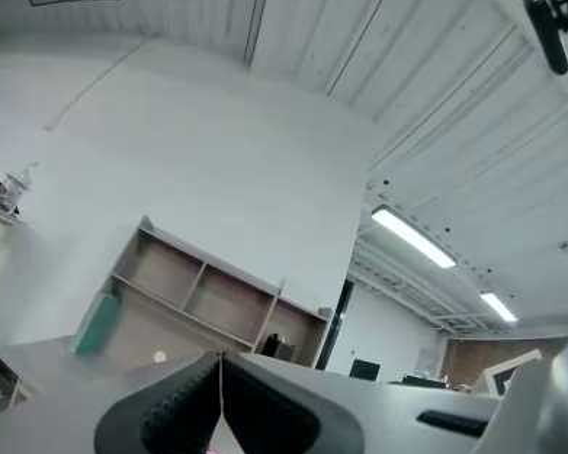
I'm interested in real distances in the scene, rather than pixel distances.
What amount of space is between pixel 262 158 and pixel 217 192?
33.9 centimetres

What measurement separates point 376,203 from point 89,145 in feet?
8.917

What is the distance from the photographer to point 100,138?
92.1cm

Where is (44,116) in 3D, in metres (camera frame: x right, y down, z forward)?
(-1.480, -0.808, 0.823)

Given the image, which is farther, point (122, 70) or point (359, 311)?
point (359, 311)

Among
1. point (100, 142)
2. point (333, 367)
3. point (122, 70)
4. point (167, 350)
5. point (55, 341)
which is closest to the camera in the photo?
point (55, 341)

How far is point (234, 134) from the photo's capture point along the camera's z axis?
1219 millimetres

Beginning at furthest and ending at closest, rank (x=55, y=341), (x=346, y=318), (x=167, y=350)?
(x=346, y=318) > (x=167, y=350) > (x=55, y=341)

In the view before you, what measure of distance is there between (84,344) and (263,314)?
705 millimetres

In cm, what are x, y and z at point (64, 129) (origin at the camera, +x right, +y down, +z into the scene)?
(-125.3, -64.9, 85.3)

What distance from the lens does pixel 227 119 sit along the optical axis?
124.6 centimetres

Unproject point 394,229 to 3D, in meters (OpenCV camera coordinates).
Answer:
(1.071, 0.015, 2.152)

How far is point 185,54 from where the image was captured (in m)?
1.395

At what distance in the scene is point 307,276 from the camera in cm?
106.6

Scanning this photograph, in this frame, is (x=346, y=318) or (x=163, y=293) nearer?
(x=163, y=293)

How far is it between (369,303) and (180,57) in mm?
4609

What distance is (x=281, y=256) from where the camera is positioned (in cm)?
105.1

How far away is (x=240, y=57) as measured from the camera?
1558 millimetres

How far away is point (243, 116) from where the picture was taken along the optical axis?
129.6cm

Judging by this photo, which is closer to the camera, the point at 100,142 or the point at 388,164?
the point at 100,142

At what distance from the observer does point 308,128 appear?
144.9 cm

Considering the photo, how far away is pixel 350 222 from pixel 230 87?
1.173 metres

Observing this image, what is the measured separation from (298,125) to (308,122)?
94 mm
